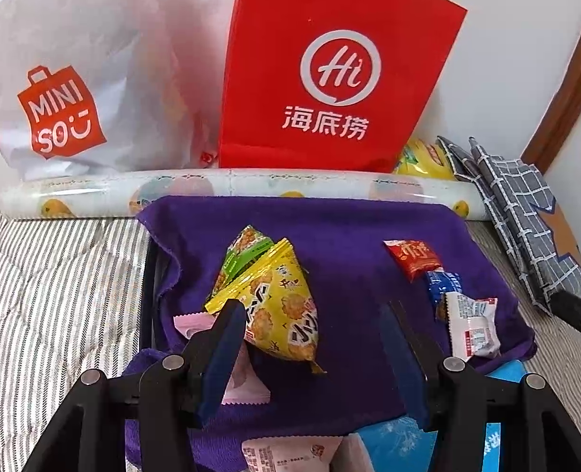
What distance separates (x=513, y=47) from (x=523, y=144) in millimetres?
264

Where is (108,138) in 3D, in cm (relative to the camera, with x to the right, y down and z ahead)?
(-17.0, -8.8, 22.3)

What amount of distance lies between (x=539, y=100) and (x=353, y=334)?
63.7cm

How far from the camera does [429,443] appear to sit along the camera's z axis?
0.115 meters

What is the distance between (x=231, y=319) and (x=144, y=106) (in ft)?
0.723

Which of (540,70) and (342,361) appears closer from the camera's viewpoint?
(342,361)

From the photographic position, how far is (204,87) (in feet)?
1.099

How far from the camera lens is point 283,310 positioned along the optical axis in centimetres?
16.1

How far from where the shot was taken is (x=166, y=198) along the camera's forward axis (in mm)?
242

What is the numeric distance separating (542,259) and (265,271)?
1.192ft

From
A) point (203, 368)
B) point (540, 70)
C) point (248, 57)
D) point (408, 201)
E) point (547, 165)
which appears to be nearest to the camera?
point (203, 368)

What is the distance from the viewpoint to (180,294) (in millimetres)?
211

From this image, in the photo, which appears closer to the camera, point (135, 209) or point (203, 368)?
point (203, 368)

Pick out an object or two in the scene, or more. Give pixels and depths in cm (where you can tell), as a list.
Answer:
- striped quilted bedcover [46, 288]
- rolled fruit-print sheet [236, 188]: 26.6 cm
- purple fleece towel [355, 241]: 29.3 cm
- pale pink flat wrapper [239, 376]: 16.3 cm
- green crinkled snack pack [246, 253]: 19.7 cm

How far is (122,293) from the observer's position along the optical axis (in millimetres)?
211

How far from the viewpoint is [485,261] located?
0.270 m

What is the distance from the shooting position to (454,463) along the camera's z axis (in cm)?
3.9

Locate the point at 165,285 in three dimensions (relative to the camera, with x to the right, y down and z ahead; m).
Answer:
(-0.092, 0.036, 0.200)
